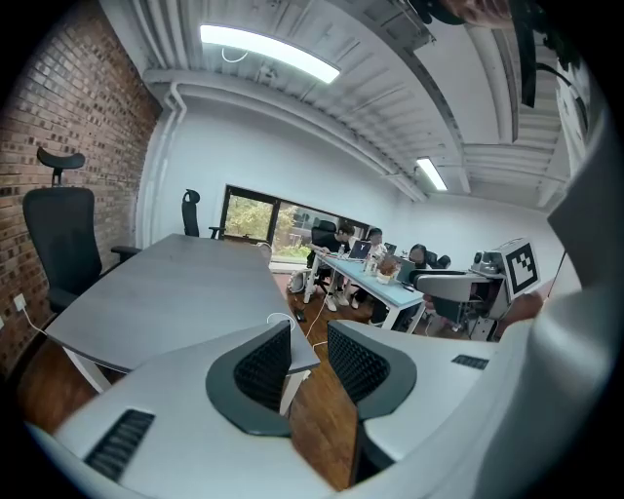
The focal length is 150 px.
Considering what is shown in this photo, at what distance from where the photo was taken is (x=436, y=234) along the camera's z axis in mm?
3047

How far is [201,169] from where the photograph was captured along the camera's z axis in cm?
169.9

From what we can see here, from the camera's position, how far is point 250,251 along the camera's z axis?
1.13 m

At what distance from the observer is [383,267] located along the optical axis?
1115 millimetres

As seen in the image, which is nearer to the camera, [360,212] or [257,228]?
[257,228]

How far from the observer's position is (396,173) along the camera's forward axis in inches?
99.90

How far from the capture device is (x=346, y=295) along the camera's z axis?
206.3cm

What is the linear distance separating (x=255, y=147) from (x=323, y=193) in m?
1.46

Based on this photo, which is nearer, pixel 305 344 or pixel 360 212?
pixel 305 344

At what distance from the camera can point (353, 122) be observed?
2034 millimetres

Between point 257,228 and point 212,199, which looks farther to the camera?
point 257,228

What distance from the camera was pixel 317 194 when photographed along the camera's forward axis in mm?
2731

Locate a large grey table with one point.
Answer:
[165, 292]

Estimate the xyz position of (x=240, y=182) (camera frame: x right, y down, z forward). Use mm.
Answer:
(-1050, -997, 2044)

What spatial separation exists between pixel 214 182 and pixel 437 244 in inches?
190.21

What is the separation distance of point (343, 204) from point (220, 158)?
8.070 ft

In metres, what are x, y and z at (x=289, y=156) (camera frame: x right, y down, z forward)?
(-0.328, -1.540, 2.246)

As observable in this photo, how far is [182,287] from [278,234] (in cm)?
231.9
